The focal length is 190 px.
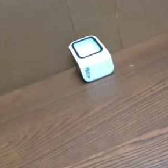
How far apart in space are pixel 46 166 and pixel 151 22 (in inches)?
22.68

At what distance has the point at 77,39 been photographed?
612 millimetres

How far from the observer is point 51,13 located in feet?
1.825

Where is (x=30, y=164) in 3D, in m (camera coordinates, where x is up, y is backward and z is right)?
(-0.141, -0.318, -0.094)

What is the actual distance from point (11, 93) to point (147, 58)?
426 mm

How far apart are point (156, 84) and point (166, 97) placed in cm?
4.9

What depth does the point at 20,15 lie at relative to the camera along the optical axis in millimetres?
534

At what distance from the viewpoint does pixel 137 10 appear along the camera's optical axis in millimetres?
631

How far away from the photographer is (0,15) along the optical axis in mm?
519

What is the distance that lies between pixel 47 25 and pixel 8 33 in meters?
0.120

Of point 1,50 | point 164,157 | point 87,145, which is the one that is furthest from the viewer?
point 1,50

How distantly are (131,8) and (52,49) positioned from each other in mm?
285

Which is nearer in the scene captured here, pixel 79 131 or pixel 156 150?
pixel 156 150

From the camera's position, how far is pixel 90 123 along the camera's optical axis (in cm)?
37.3

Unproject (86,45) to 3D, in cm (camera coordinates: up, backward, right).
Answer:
(10.9, -54.0, 0.6)

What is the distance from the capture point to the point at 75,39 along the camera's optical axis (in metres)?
0.610

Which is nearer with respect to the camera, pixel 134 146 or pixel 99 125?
pixel 134 146

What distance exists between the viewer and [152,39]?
0.659 meters

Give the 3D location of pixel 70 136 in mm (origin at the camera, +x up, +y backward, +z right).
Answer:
(-100, -352, -25)

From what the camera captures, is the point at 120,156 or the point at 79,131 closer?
the point at 120,156

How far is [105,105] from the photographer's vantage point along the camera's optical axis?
412mm

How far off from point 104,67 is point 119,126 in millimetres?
205

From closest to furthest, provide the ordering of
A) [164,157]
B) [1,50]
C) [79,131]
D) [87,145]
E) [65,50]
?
[164,157], [87,145], [79,131], [1,50], [65,50]
